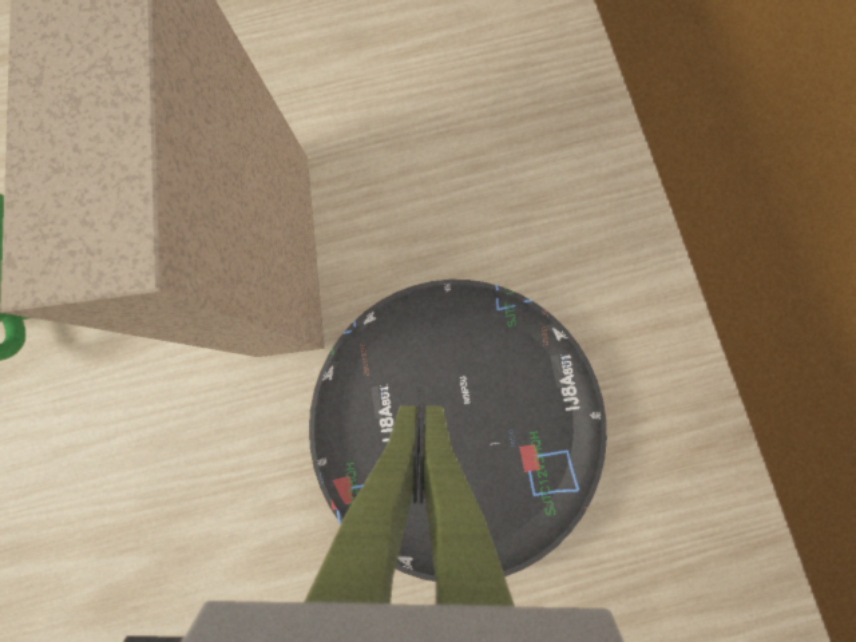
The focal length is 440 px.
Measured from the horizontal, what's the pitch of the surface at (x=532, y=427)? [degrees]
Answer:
0°.
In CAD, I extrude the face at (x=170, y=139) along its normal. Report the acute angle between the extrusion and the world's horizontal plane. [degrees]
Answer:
0°.
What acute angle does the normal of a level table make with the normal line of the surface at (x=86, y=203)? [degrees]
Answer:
0°.
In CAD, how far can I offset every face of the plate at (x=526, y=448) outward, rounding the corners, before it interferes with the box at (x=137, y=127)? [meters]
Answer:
0.009 metres.
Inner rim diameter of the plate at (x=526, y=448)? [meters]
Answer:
0.169 metres.
